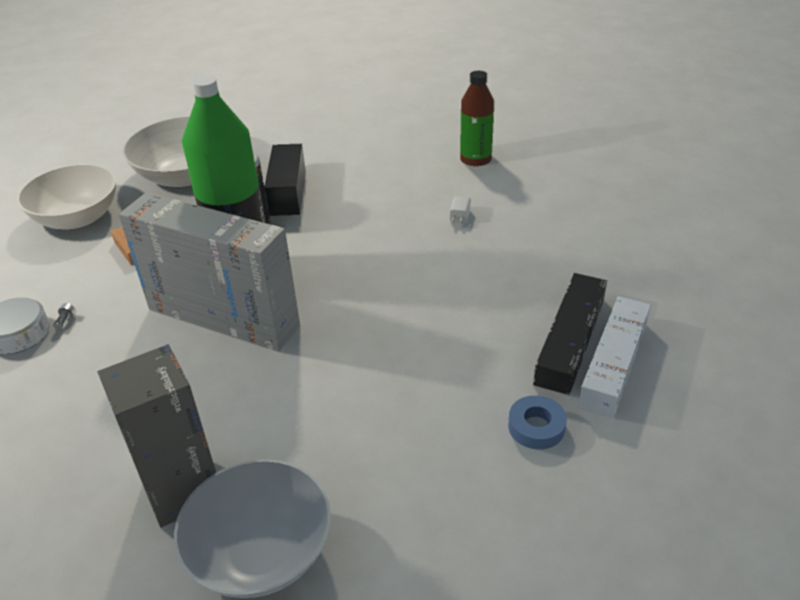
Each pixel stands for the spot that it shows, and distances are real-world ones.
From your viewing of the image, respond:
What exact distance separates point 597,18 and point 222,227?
127.2cm

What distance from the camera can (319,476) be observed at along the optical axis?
89.6 cm

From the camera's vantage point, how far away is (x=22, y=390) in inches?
39.93

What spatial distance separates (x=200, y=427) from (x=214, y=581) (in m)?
0.152

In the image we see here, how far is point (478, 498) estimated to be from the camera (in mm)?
866

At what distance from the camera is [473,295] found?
1.127 meters

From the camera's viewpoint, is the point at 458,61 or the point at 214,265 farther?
the point at 458,61

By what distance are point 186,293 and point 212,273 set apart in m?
0.075

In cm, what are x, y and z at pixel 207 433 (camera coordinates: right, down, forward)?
(-23.2, 16.1, 95.0)

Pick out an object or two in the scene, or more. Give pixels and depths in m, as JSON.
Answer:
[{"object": "bottle", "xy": [477, 121], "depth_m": 1.335}, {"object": "block", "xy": [285, 179], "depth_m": 1.276}]

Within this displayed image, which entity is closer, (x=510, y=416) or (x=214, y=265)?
(x=510, y=416)

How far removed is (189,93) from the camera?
1650mm

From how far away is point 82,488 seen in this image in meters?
0.894

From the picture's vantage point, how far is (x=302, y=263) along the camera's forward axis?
1.197 metres

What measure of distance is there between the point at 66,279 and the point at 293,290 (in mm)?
388

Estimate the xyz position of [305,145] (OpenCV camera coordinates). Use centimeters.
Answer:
(-17.6, -28.8, 146.8)

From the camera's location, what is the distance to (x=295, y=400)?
3.233 feet

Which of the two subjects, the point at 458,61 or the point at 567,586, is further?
the point at 458,61
